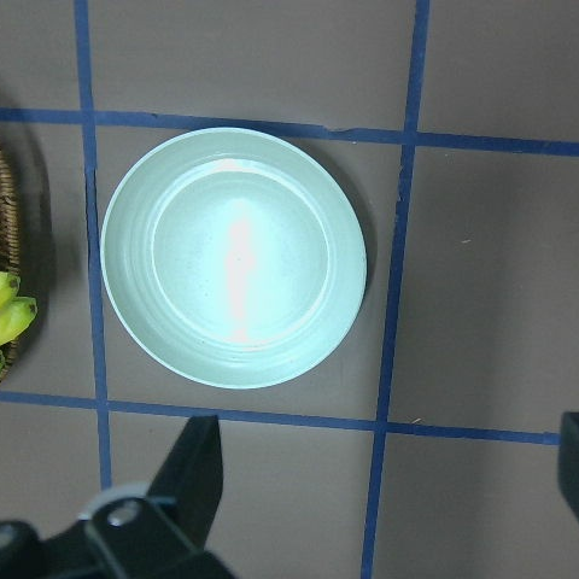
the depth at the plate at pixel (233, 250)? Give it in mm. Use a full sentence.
The plate at pixel (233, 250) lies at roughly 428 millimeters from the camera.
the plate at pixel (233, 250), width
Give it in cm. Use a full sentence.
The width of the plate at pixel (233, 250) is 19.3 centimeters.
